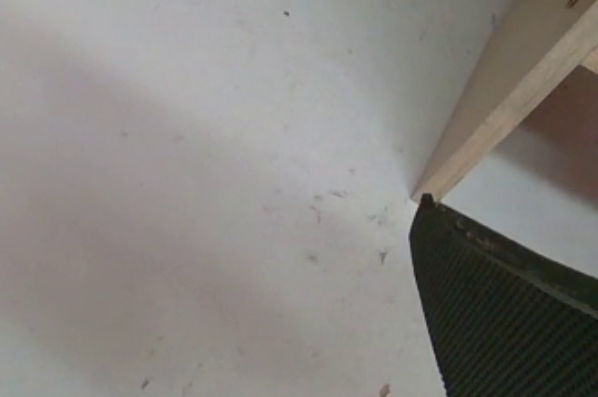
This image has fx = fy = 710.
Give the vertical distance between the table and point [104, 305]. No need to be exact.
0 mm

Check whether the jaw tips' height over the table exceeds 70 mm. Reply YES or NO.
YES

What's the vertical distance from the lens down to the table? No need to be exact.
270 mm

